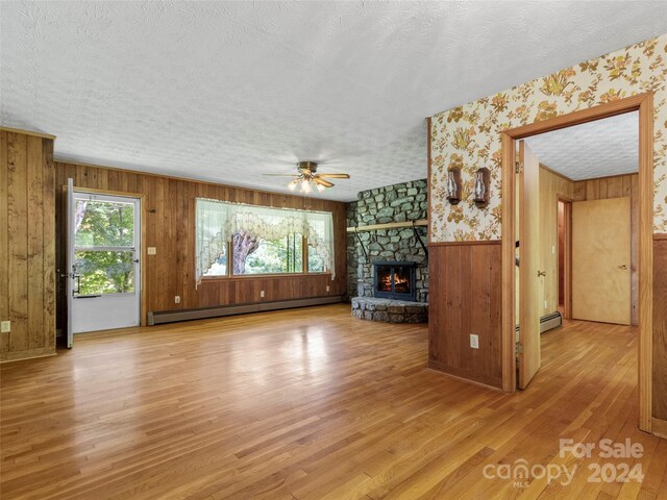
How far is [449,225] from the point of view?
3178 mm

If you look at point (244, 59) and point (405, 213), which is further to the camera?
point (405, 213)

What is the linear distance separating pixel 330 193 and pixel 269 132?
3569 mm

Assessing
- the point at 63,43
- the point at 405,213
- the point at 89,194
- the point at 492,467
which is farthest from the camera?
the point at 405,213

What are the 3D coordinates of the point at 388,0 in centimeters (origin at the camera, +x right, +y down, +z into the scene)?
(28, -130, 179)

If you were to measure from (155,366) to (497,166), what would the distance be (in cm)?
370

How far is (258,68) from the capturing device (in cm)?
246

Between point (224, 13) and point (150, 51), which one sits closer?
point (224, 13)

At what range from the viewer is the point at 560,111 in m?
2.51

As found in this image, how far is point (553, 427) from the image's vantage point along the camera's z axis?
2.22 m

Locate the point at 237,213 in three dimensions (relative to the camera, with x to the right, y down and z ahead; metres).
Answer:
(-1.84, -0.71, 6.59)

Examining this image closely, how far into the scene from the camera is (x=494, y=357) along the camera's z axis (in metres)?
2.86

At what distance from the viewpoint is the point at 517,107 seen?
274cm

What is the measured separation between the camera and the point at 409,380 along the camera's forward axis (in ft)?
9.92

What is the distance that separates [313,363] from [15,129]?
155 inches

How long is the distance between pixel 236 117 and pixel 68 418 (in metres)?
2.78

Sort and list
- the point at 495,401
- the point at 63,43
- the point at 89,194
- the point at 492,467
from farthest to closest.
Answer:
the point at 89,194 → the point at 495,401 → the point at 63,43 → the point at 492,467

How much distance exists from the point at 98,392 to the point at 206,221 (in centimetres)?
385

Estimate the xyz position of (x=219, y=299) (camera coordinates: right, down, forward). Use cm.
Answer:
(-212, 92, 641)

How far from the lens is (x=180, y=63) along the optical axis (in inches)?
93.7

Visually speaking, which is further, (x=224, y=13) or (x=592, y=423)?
(x=592, y=423)

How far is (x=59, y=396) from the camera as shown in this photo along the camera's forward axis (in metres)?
2.71

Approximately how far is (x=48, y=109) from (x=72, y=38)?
57.1 inches
